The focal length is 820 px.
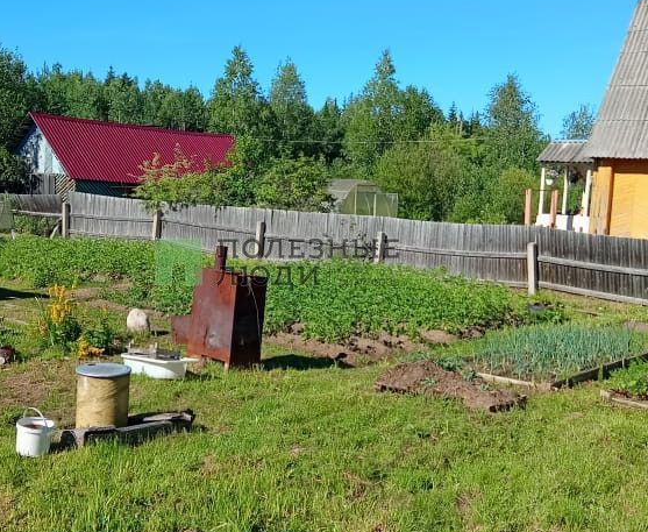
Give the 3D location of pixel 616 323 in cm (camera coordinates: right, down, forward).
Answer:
(496, 97, 1416)

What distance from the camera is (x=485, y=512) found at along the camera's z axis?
207 inches

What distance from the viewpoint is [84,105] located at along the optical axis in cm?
6240

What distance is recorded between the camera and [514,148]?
4333 centimetres

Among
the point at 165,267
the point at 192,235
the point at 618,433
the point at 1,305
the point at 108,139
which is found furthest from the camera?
the point at 108,139

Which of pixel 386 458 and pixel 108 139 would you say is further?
pixel 108 139

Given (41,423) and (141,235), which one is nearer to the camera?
(41,423)

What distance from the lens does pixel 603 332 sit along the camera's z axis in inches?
434

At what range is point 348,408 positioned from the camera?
299 inches

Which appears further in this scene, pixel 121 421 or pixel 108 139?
pixel 108 139

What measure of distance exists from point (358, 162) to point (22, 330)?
50.1 m

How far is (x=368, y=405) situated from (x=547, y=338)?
3602 millimetres

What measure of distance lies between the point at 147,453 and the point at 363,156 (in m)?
55.2

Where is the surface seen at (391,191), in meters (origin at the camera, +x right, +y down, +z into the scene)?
(2.87, -3.18, 35.08)

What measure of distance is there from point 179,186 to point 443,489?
20.4m

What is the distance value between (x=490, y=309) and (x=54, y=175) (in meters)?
22.6

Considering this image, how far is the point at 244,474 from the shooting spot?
5619 millimetres

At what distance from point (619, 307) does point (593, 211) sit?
515cm

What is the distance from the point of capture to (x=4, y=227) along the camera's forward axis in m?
24.0

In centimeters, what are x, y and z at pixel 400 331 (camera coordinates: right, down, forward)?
(110, 94, 1179)

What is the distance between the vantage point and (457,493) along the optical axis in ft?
18.3

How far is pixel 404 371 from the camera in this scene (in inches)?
342

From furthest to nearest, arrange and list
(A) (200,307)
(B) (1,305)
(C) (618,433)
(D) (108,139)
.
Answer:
(D) (108,139) → (B) (1,305) → (A) (200,307) → (C) (618,433)
